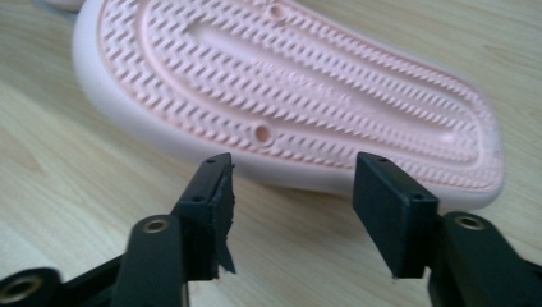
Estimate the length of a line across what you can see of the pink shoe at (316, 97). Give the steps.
Real span ≈ 25.1 cm
Edge pixels: (75, 63), (496, 123)
Span in the image = √((496 - 75)² + (123 - 63)²) = 425 px
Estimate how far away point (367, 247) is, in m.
0.18
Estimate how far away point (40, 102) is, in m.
0.24
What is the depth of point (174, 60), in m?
0.12
